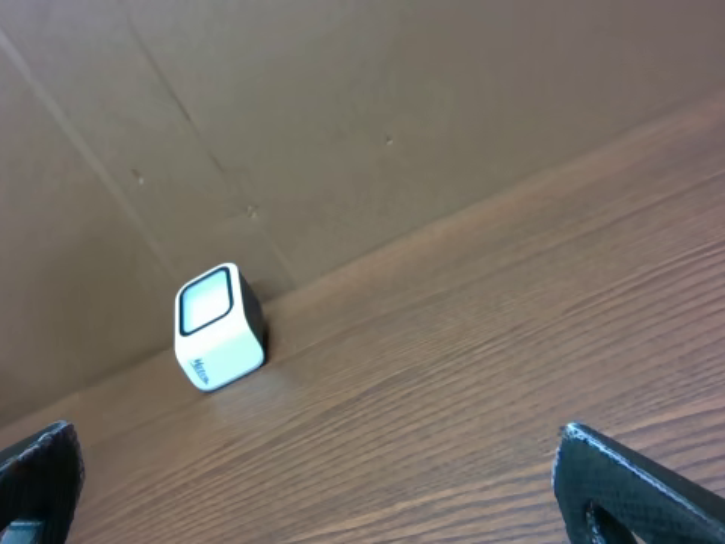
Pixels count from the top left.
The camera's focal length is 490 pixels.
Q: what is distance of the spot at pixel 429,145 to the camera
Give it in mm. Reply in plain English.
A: About 583 millimeters.
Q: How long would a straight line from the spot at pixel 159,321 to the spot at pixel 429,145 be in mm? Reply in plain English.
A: It's about 443 millimeters.
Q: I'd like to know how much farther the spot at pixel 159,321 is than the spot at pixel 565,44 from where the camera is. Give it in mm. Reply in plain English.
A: The gap is 146 millimeters.
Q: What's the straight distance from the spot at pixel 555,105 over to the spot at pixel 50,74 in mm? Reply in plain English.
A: About 581 millimeters.
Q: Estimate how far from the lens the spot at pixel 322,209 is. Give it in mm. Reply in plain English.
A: 615 millimeters or so.
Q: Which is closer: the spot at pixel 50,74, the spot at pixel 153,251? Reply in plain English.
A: Closer: the spot at pixel 50,74
